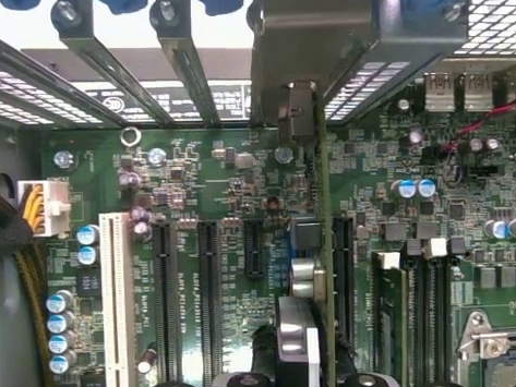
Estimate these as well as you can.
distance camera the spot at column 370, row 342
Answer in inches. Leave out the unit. 7.8
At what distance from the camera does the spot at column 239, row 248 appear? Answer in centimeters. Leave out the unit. 20.0
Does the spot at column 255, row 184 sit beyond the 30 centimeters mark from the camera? no
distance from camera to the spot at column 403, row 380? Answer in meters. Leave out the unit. 0.189
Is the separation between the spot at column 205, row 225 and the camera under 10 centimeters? no
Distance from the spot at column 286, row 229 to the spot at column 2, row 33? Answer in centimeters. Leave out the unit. 13.5
